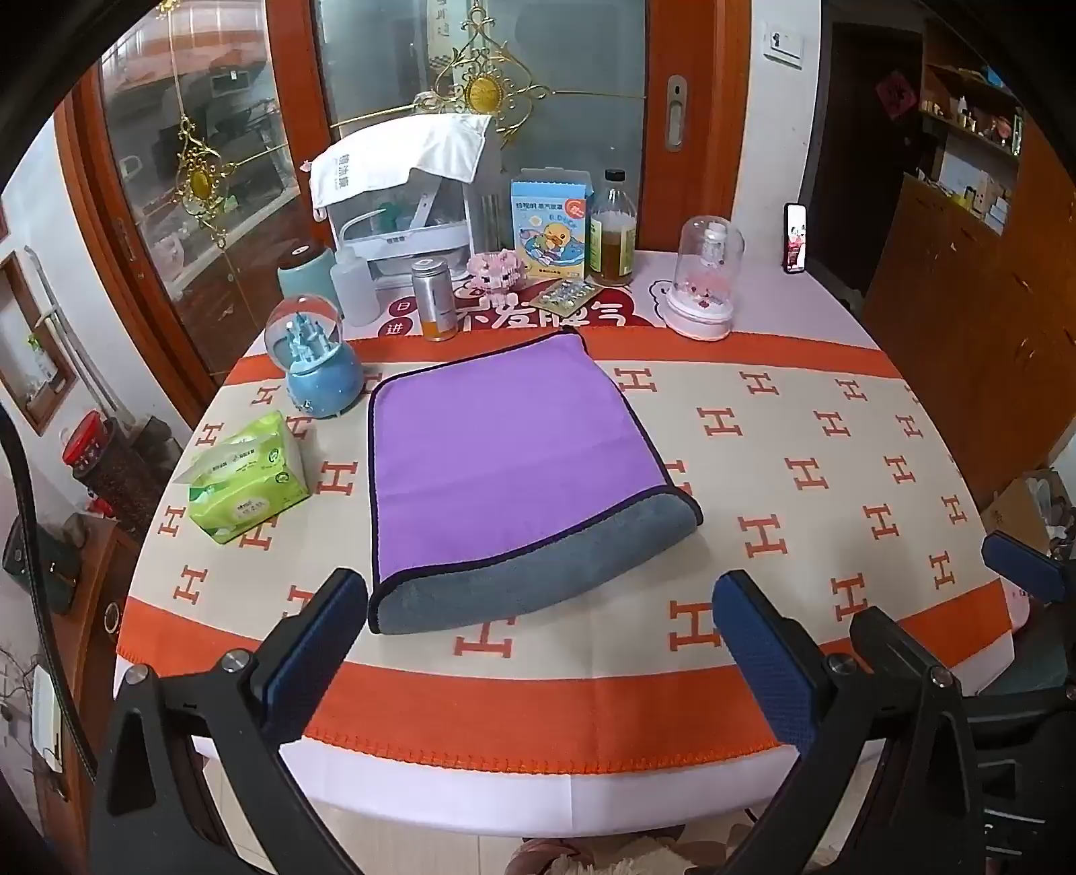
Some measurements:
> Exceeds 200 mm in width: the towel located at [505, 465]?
yep
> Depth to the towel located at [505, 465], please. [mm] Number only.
417
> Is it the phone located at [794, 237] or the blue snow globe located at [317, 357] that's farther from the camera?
phone
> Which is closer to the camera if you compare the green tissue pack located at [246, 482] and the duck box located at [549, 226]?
green tissue pack
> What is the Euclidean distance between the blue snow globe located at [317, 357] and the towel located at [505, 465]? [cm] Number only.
26.1
